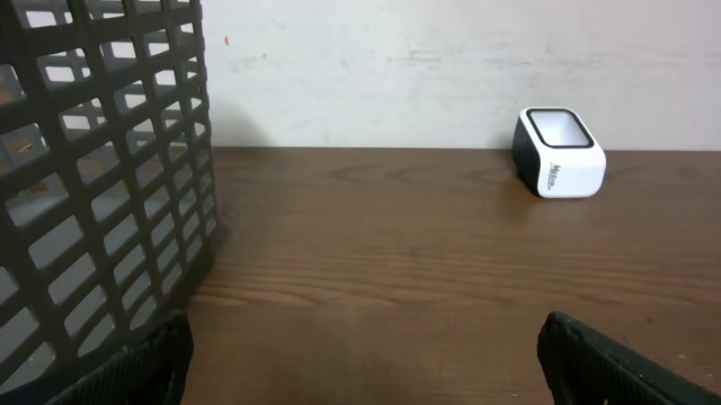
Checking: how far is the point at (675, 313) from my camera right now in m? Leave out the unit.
0.317
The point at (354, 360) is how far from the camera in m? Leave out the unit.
0.277
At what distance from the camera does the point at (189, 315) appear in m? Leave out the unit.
0.312
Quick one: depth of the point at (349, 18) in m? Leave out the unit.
0.521
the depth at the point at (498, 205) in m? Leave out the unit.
0.468
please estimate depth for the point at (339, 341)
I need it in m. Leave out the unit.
0.291
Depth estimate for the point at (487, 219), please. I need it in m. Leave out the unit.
0.440
